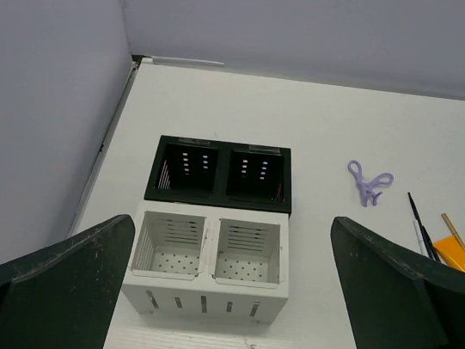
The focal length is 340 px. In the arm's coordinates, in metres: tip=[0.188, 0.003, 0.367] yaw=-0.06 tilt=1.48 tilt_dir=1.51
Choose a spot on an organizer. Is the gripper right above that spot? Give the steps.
Organizer: pixel (205, 261)
Going straight down, the gripper lands at: (221, 347)
Offset right in the picture ≈ -0.022 m
Offset up in the picture ≈ 0.069 m
Picture right, in the arm's axes = (cos(yaw), sin(yaw)) = (cos(-0.06), sin(-0.06)) = (0.998, -0.060)
Picture up, in the arm's axes = (-sin(yaw), cos(yaw)) = (0.060, 0.998)
Move = offset right * picture right + offset up * picture up = -0.022 * (0.998, -0.060) + 0.069 * (0.060, 0.998) = (-0.018, 0.070) m
Target = tip + move = (0.188, 0.003) + (-0.018, 0.070) = (0.170, 0.073) m
Length of the move = sqrt((-0.018)^2 + 0.070^2) = 0.072 m
Lined up (within 0.02 m)? 0.072 >= 0.02, so no
